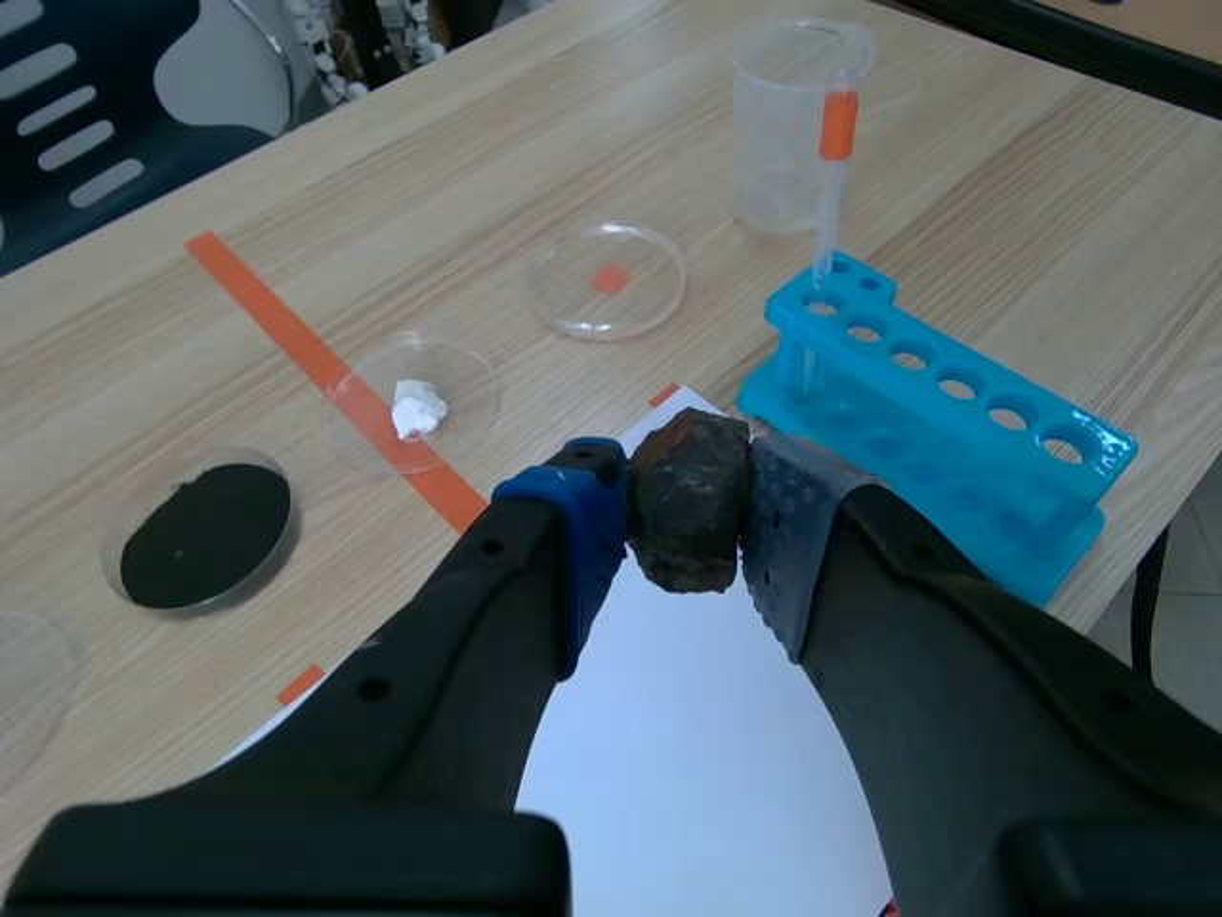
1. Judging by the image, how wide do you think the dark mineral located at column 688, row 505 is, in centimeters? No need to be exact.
2 cm.
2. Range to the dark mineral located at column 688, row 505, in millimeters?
136 mm.
